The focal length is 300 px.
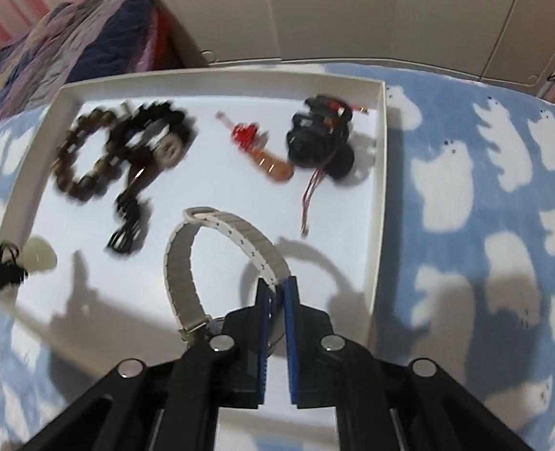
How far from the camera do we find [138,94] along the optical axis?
24.9 cm

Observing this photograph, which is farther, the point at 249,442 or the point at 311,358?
the point at 249,442

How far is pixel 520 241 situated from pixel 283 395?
208 mm

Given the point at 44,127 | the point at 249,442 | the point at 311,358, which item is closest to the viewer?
the point at 311,358

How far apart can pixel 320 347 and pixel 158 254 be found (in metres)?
0.165

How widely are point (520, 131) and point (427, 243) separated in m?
0.156

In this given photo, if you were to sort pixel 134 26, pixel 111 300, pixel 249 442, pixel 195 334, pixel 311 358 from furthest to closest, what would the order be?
pixel 134 26 > pixel 111 300 > pixel 249 442 > pixel 195 334 > pixel 311 358

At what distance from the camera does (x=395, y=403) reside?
0.062m

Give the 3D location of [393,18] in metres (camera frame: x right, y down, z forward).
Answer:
(0.391, -0.678, 0.752)

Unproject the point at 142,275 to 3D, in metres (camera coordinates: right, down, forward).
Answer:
(-0.101, 0.039, 0.206)

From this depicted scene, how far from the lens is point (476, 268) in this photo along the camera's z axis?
0.580 feet

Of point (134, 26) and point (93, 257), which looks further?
point (134, 26)

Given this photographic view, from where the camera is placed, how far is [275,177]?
21.2 cm

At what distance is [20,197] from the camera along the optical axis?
220 mm

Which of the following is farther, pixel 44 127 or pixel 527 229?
pixel 44 127

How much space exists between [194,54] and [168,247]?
111.2 centimetres

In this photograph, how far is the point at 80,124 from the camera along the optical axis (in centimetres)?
24.1

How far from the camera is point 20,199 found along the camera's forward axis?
0.220 metres

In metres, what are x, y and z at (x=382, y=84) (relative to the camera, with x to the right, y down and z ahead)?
(0.076, -0.100, 0.187)

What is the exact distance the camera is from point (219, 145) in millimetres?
227

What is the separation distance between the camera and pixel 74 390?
0.185 metres

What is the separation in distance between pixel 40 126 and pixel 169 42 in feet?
2.983
